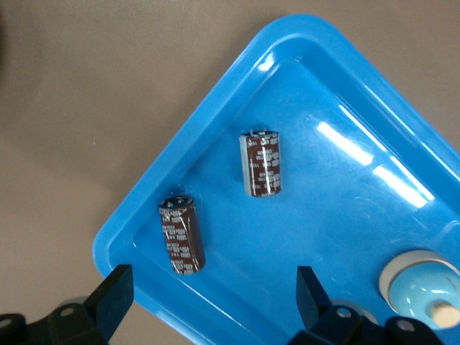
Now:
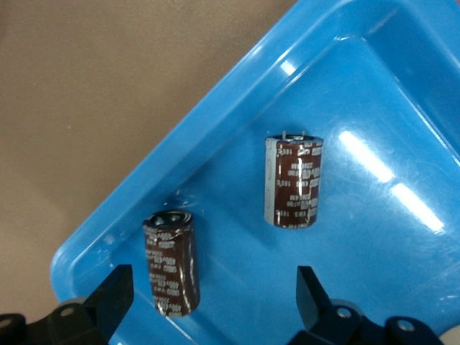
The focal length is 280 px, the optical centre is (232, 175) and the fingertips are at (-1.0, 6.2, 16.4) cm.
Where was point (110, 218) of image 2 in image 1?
[132, 208]
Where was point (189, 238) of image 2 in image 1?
[192, 214]
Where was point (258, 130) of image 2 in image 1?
[235, 130]
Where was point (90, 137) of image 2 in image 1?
[110, 149]
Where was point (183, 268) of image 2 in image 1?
[191, 237]
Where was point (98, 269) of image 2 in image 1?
[125, 248]
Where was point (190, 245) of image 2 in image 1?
[193, 219]
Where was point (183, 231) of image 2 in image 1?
[188, 209]
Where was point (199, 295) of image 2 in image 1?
[204, 256]
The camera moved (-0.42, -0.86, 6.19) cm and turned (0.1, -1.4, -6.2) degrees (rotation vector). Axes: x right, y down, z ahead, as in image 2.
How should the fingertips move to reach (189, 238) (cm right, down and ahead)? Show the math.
In image 1: (192, 214)
Lens distortion: small
Without the rotation = (192, 214) rotated by (-0.1, 1.4, 6.2) degrees = (195, 210)
Disparity in y = 210 − 238 = -28 px
Pixels from centre = 210 − 175 = 35 px
Depth = (focal length × move down − pixels from centre × move ahead) / disparity = (280 × (-0.86) − 35 × 6.19) / (-28) = (-240.8 − 216.65) / (-28) = -457.45 / (-28) = 16.3 cm
Right of the camera = (x − centre x) × depth / focal length = (189 − 232) × 16.3 / 280 = -2.5 cm
Down from the camera = (y − centre y) × depth / focal length = (238 − 175) × 16.3 / 280 = 3.7 cm
From the fingertips = (right, down, depth) − fingertips = (-2.5, 3.7, 16.3) − (-1.0, 6.2, 16.4) = (-1.5, -2.5, -0.1) cm
Between the fingers? no
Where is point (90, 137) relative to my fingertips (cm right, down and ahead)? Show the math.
In image 1: (110, 149)
Lens distortion: small
Without the rotation = (110, 149) rotated by (-0.1, 1.4, 6.2) degrees = (122, 137)
Disparity in x = 122 − 90 = 32 px
Pixels from centre = 122 − 232 = -110 px
Depth = (focal length × move right − pixels from centre × move ahead) / disparity = (280 × (-0.42) − (-110) × 6.19) / 32 = (-117.6 − (-680.9)) / 32 = 563.3 / 32 = 17.6 cm
Right of the camera = (x − centre x) × depth / focal length = (90 − 232) × 17.6 / 280 = -8.9 cm
Down from the camera = (y − centre y) × depth / focal length = (137 − 175) × 17.6 / 280 = -2.4 cm
From the fingertips = (right, down, depth) − fingertips = (-8.9, -2.4, 17.6) − (-1.0, 6.2, 16.4) = (-7.9, -8.6, 1.2) cm
Between the fingers? no
